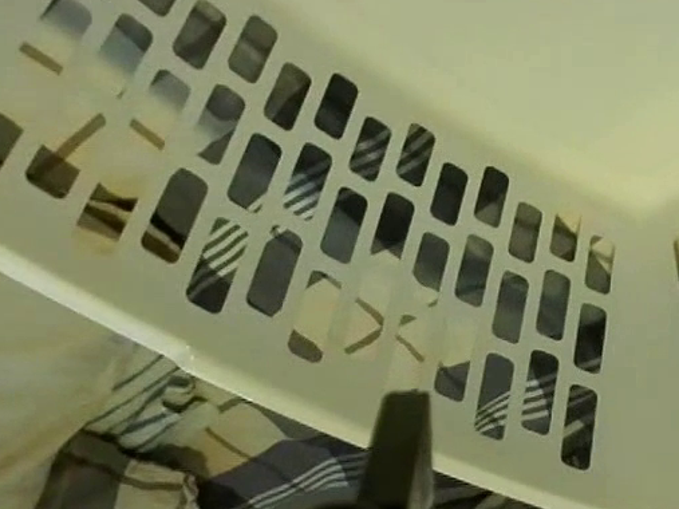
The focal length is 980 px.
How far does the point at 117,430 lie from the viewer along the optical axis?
1.07 metres

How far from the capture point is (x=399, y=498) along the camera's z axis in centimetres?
12.5

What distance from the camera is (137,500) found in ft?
3.47

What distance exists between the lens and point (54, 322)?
0.89 m

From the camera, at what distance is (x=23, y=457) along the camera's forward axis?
100.7 centimetres

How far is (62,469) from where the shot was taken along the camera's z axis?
1054 millimetres

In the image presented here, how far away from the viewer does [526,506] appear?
95.3cm

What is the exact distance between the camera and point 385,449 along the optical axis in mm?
136
